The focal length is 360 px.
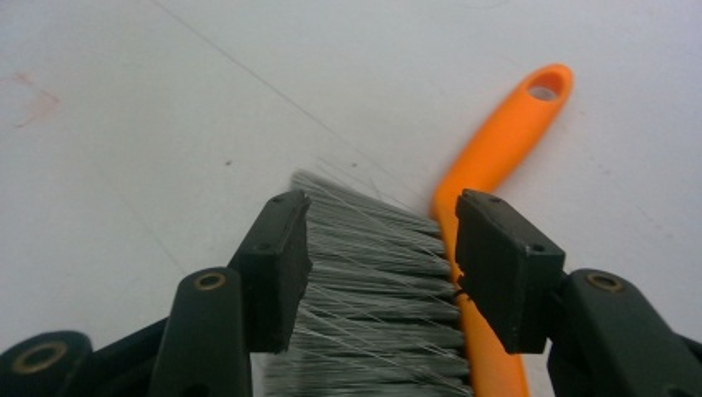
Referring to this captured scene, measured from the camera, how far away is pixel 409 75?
0.663 feet

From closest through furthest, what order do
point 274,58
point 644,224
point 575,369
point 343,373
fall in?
1. point 575,369
2. point 343,373
3. point 644,224
4. point 274,58

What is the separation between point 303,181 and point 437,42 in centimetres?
12.5

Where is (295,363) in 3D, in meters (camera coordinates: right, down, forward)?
(-0.019, 0.057, 0.123)

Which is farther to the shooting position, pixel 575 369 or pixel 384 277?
pixel 384 277

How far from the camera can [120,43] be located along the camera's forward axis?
21.9cm

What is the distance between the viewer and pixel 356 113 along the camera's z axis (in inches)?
7.39

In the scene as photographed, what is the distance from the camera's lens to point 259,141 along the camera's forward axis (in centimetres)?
17.8

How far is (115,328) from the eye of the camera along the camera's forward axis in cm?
13.2

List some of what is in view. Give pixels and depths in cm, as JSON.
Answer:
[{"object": "orange handle", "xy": [497, 149], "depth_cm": 16.6}]

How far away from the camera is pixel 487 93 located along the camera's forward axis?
0.195 metres

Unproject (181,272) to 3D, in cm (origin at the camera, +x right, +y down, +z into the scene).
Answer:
(-6.8, 3.0, 14.3)

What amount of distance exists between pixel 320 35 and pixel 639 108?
182 mm

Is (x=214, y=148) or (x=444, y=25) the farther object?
(x=444, y=25)

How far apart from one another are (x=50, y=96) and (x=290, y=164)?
14.4 cm

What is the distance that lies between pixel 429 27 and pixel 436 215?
0.446 feet

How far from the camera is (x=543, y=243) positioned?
0.234 feet

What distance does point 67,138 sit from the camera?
18.0 cm
